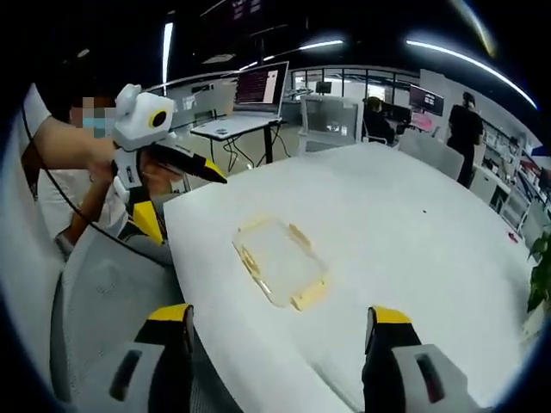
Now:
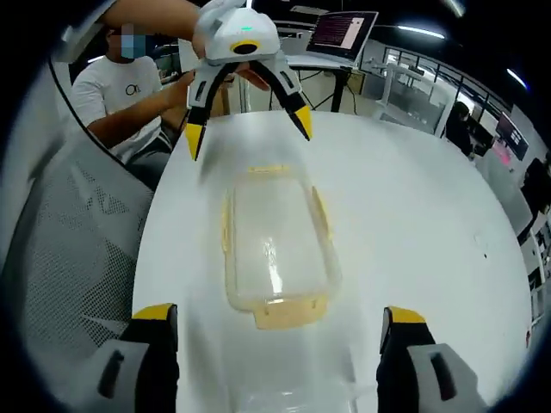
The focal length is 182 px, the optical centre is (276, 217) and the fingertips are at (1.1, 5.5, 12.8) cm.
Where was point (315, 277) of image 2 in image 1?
[314, 271]
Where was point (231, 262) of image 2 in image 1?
[262, 283]
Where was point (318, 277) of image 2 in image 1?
[315, 270]
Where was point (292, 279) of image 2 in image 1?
[301, 276]
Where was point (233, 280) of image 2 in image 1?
[270, 291]
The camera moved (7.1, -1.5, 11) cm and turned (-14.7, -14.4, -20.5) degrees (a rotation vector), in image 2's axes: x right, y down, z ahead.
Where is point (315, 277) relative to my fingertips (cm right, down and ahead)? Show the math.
Same point in image 1: (314, 271)
Lens distortion: small
Without the rotation = (314, 271) rotated by (14.7, 14.4, 20.5) degrees = (347, 244)
Parallax in y = 244 − 277 = -33 px
Pixels from centre = 244 − 217 = 27 px
Depth = (focal length × move down − pixels from centre × move ahead) ÷ parallax = (182 × (-1.5) − 27 × 11) ÷ (-33) = (-273 − 297) ÷ (-33) = -570 ÷ (-33) = 17.3 cm
Right of the camera ≈ 3.9 cm
Down from the camera ≈ 6.1 cm
From the fingertips = (right, down, depth) − fingertips = (3.9, 6.1, 17.3) − (1.1, 5.5, 12.8) = (2.8, 0.6, 4.5) cm
Between the fingers? no
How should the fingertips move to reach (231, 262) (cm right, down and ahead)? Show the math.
Same point in image 1: (262, 283)
Lens distortion: small
Without the rotation = (262, 283) rotated by (14.7, 14.4, 20.5) degrees = (294, 234)
Parallax in x = 294 − 231 = 63 px
Pixels from centre = 294 − 276 = 18 px
Depth = (focal length × move right − pixels from centre × move ahead) ÷ parallax = (182 × 7.1 − 18 × 11) ÷ 63 = (1292.2 − 198) ÷ 63 = 1094.2 ÷ 63 = 17.4 cm
Right of the camera ≈ -4.5 cm
Down from the camera ≈ 4.5 cm
From the fingertips = (right, down, depth) − fingertips = (-4.5, 4.5, 17.4) − (1.1, 5.5, 12.8) = (-5.6, -1.0, 4.6) cm
Between the fingers? no
